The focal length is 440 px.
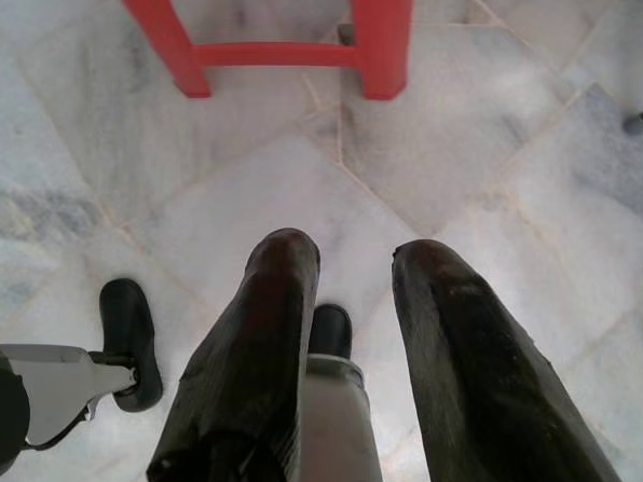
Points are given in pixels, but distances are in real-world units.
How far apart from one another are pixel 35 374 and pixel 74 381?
5.8cm

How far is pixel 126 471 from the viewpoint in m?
0.659

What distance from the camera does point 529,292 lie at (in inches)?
24.43

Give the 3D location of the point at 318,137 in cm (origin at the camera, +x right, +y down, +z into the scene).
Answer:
(-0.5, -15.3, 63.4)

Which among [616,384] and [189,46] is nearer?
[189,46]

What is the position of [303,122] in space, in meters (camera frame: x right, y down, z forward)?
(-0.027, -0.176, 0.635)

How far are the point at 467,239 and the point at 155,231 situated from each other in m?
0.461

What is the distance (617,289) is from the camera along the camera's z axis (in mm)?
613

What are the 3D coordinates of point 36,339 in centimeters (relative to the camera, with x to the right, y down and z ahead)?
(-43.7, 15.0, 66.5)

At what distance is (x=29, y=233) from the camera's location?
0.663 meters

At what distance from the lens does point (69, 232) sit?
65.9cm

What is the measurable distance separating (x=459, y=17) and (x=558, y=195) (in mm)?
298

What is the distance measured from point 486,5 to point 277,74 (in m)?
0.322

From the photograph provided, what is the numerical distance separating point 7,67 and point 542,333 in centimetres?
90.0

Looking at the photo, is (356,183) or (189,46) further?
(356,183)

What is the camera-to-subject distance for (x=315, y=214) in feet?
2.086

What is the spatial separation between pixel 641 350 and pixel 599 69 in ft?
1.339

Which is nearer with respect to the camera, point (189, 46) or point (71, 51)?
point (189, 46)

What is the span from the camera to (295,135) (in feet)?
2.087

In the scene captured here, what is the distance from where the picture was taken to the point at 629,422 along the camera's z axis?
0.614 meters

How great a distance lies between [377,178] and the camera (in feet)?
2.067
